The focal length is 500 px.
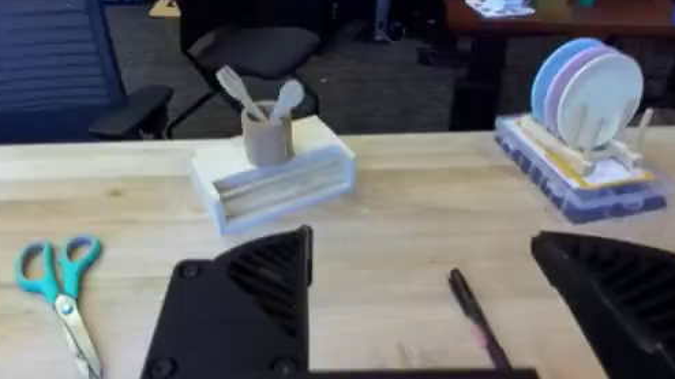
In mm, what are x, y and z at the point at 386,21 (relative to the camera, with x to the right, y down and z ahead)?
(273, -944, 2810)

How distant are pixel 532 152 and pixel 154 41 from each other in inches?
112.20

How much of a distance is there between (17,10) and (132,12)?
8.124 ft

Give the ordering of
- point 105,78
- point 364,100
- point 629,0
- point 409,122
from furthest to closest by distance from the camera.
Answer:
1. point 364,100
2. point 409,122
3. point 629,0
4. point 105,78

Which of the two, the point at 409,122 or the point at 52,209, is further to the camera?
the point at 409,122

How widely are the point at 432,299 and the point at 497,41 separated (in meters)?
1.254

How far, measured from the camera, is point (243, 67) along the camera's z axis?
5.967 ft

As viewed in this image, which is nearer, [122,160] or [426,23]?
[122,160]

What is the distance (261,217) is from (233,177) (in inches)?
2.27

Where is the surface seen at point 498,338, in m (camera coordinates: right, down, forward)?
(0.151, 0.140, 0.474)

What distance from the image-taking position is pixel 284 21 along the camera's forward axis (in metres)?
2.545

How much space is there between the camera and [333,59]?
295.6 cm

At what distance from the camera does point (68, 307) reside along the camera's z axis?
0.477 meters

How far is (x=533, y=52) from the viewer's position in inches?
119.27

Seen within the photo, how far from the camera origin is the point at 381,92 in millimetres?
2656

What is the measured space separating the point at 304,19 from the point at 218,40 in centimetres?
67.4

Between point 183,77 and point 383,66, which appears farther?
point 383,66

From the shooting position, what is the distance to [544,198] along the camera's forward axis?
2.083 feet

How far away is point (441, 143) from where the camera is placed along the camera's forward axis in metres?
0.725

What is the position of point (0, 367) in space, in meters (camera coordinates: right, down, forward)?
(-0.307, 0.162, 0.437)

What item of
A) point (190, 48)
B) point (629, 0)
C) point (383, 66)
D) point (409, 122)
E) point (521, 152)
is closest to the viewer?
point (521, 152)

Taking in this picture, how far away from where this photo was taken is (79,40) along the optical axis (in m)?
1.172

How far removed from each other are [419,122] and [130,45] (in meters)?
1.819
